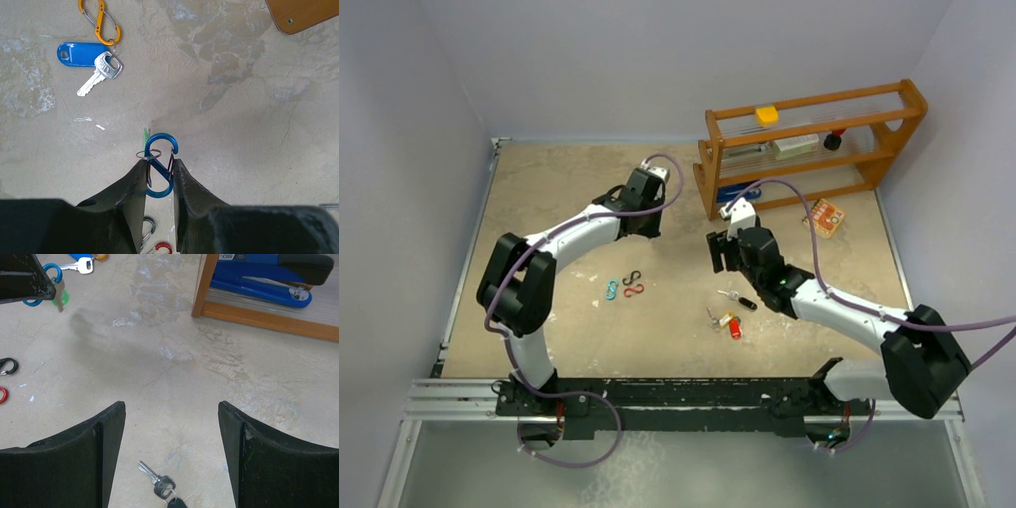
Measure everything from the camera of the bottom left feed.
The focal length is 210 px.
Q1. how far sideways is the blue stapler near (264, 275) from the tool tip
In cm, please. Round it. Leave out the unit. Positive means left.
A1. -12

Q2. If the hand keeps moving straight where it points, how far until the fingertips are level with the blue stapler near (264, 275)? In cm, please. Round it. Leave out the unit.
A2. 19

